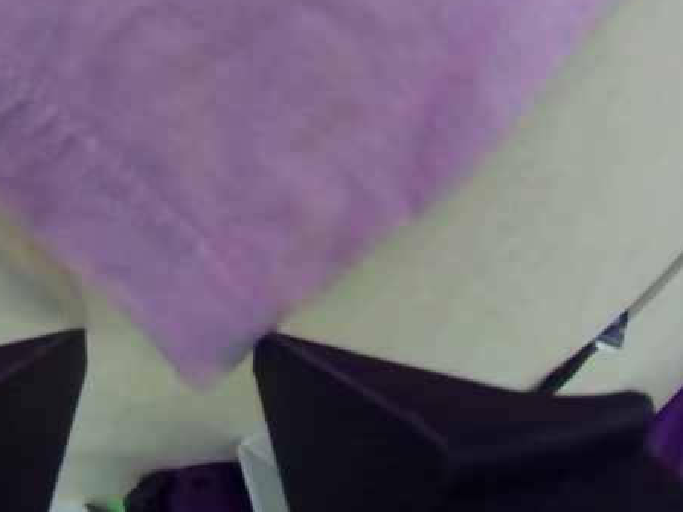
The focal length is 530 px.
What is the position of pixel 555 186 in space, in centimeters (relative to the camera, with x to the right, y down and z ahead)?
(6.7, -1.9, 15.2)

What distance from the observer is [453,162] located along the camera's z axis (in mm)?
124

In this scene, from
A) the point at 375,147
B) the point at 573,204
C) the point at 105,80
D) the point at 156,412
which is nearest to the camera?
the point at 105,80

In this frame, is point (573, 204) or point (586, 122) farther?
point (573, 204)

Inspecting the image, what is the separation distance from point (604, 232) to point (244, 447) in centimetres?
15.2

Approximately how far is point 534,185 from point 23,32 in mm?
134

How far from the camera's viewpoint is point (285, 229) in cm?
11.1

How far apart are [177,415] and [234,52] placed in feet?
0.35

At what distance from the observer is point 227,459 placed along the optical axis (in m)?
0.17

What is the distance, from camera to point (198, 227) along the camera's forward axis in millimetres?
100

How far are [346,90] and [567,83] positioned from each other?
0.07 metres

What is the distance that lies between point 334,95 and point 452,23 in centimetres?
3.1

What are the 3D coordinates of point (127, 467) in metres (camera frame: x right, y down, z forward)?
(-0.066, 0.072, 0.155)

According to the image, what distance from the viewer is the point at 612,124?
149 mm

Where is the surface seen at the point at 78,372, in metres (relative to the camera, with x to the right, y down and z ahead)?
(-0.051, 0.025, 0.095)

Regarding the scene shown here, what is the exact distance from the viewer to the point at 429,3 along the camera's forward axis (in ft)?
0.32

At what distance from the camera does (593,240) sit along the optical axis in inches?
7.30

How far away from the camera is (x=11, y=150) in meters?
0.07

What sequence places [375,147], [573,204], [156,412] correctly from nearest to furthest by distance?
1. [375,147]
2. [156,412]
3. [573,204]

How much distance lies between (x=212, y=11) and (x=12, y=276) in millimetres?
67

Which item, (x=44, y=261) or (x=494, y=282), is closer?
(x=44, y=261)

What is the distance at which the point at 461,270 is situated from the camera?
6.11 inches

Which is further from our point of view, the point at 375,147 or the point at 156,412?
the point at 156,412
